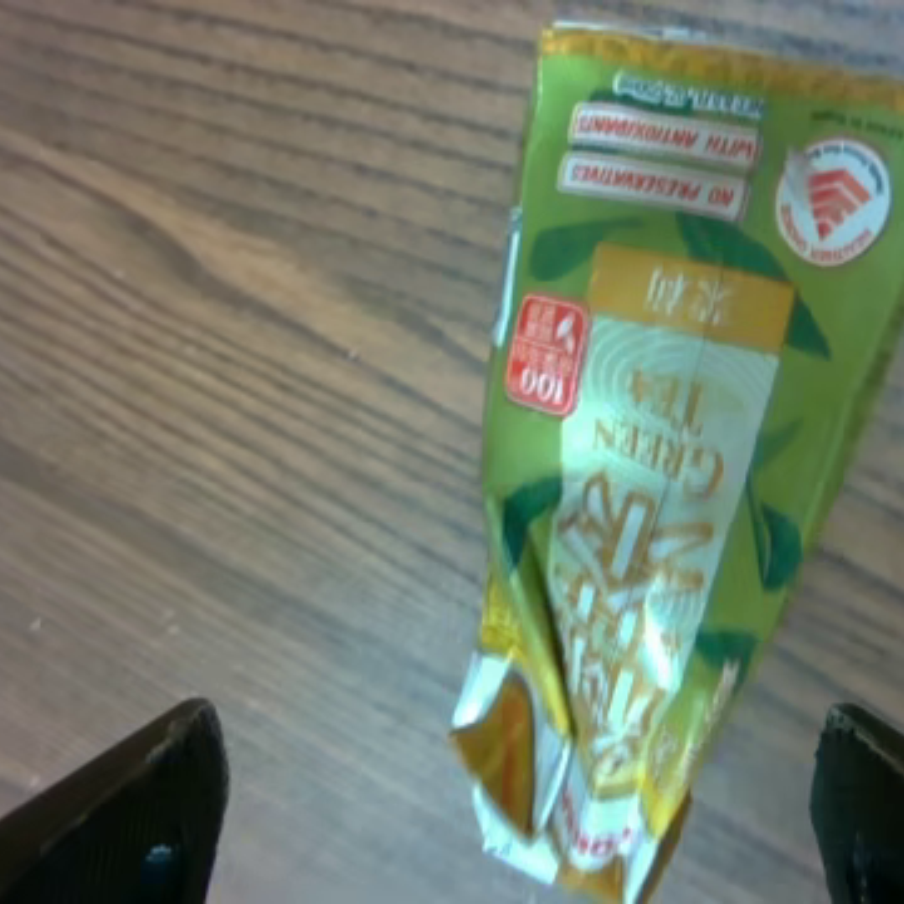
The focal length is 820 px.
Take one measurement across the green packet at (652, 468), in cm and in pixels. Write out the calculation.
Actual span ~ 4.9 cm
Edges: (484, 433), (831, 506)
Span in pixels = sqrt((831 - 484)**2 + (506 - 433)**2) = 355 px
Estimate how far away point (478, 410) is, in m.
0.16
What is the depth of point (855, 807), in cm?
8.3
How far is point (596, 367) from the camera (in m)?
0.11
